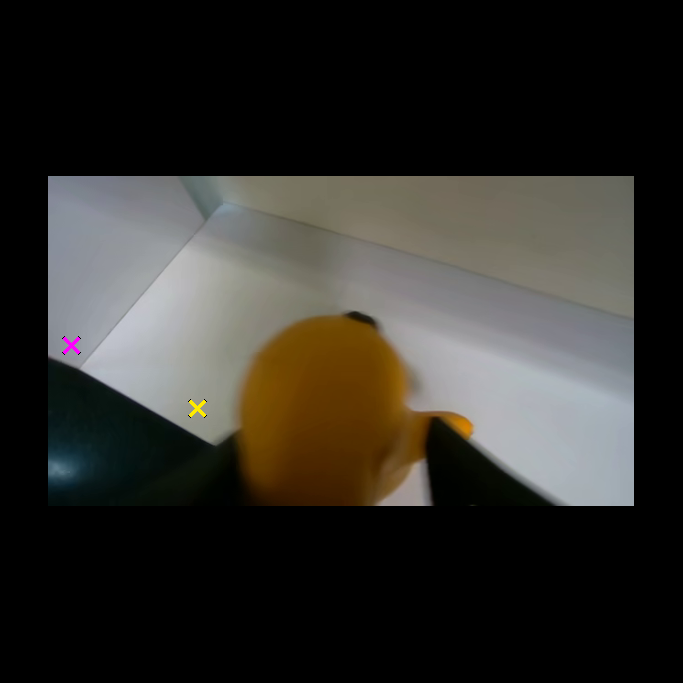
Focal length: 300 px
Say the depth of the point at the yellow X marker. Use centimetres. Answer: 20.2 centimetres
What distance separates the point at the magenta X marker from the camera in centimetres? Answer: 21.8 centimetres
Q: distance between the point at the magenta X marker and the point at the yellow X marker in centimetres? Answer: 11.4 centimetres
